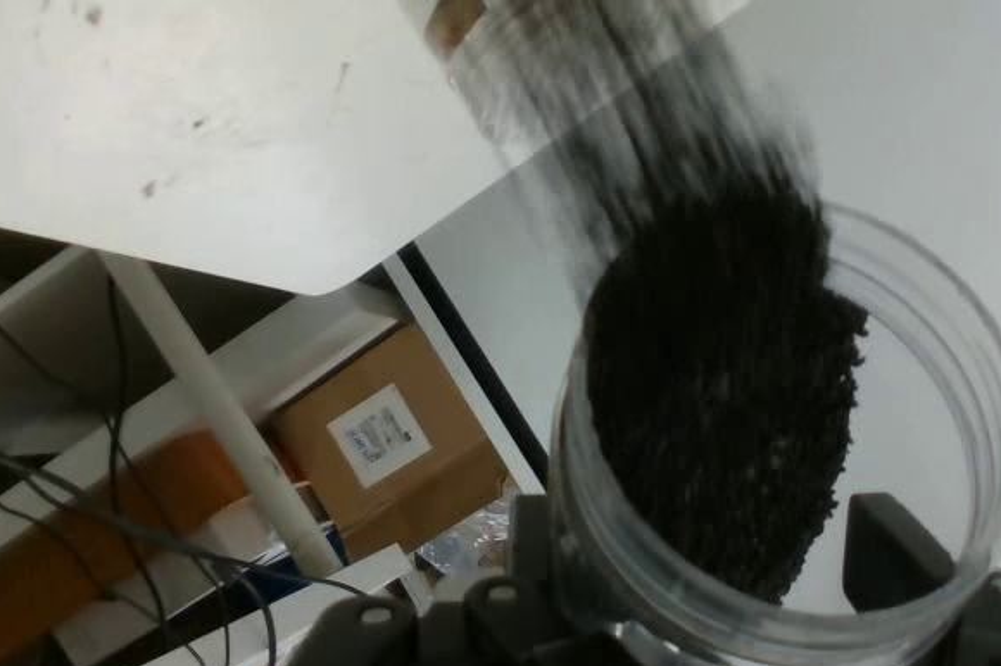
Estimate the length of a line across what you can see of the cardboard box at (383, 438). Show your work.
True size ≈ 22.7 cm
Endpoints: (342, 372), (440, 530)
Size in pixels = √((440 - 342)² + (530 - 372)²) = 186 px
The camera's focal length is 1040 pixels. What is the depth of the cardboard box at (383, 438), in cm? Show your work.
Distance from the camera = focal length × true size / size in pixels = 1040 × 22.7 / 186 = 126.9 cm
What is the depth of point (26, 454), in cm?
149.9
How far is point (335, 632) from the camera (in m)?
0.133
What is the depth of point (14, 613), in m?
1.176
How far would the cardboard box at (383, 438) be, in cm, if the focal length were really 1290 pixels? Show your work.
Distance from the camera = focal length × true size / size in pixels = 1290 × 22.7 / 186 = 157.4 cm
